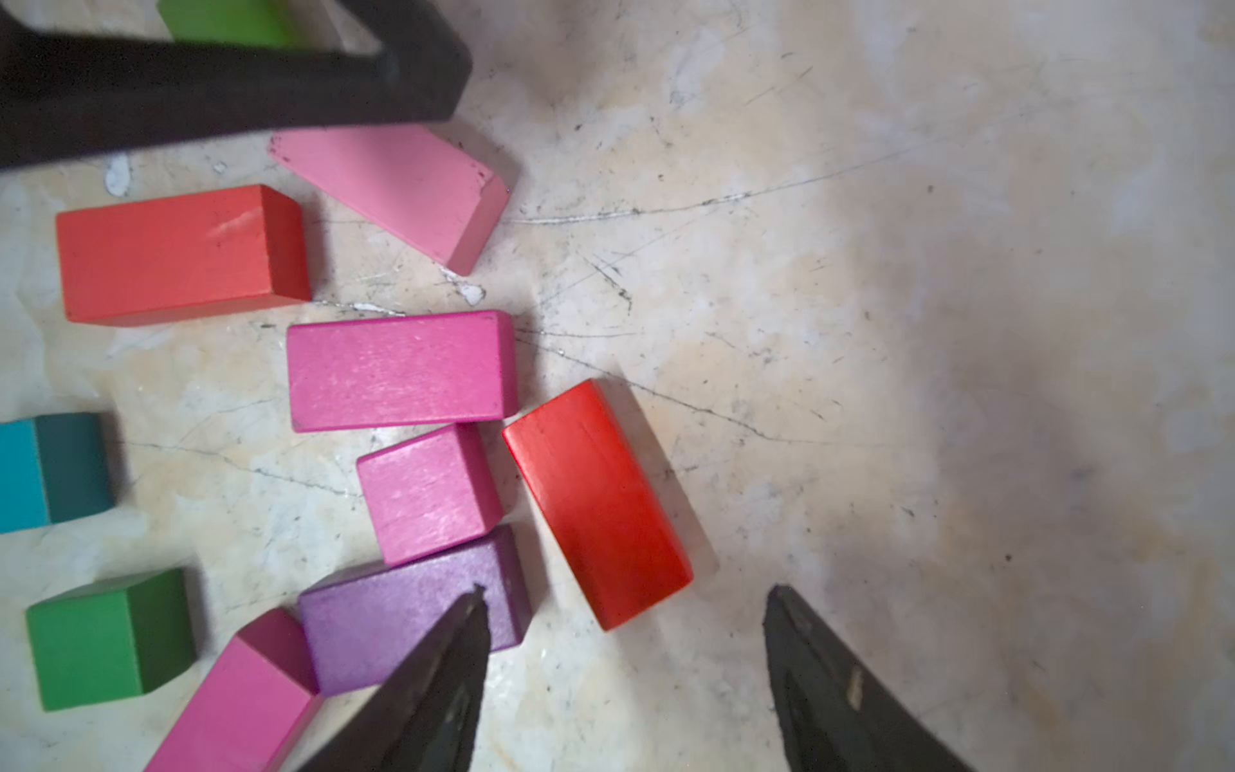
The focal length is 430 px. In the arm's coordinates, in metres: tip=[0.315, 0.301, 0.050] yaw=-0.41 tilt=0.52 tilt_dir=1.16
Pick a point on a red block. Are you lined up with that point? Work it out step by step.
Red block: at (596, 500)
Where the gripper would land: (621, 583)
Gap right in the image ≈ -0.007 m
Gap up in the image ≈ 0.021 m
Image right, in the arm's axes = (cos(yaw), sin(yaw)) = (cos(-0.41), sin(-0.41)) = (0.917, -0.399)
Image up, in the arm's axes = (-sin(yaw), cos(yaw)) = (0.399, 0.917)
Move = gap right × image right + gap up × image up = -0.007 × (0.917, -0.399) + 0.021 × (0.399, 0.917) = (0.002, 0.022) m
Target = tip + move = (0.315, 0.301) + (0.002, 0.022) = (0.317, 0.323) m
Length of the move = √(0.002² + 0.022²) = 0.022 m
Lined up (within 0.02 m)? 0.022 ≥ 0.02, so no
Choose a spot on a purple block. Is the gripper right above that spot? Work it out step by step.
Purple block: at (400, 615)
Where the gripper would land: (621, 583)
Gap right in the image ≈ -0.063 m
Gap up in the image ≈ -0.011 m
Image right, in the arm's axes = (cos(yaw), sin(yaw)) = (cos(-0.41), sin(-0.41)) = (0.917, -0.399)
Image up, in the arm's axes = (-sin(yaw), cos(yaw)) = (0.399, 0.917)
Move = gap right × image right + gap up × image up = -0.063 × (0.917, -0.399) + (-0.011) × (0.399, 0.917) = (-0.062, 0.015) m
Target = tip + move = (0.315, 0.301) + (-0.062, 0.015) = (0.253, 0.316) m
Length of the move = √((-0.062)² + 0.015²) = 0.064 m
Lined up (within 0.02 m)? 0.064 ≥ 0.02, so no
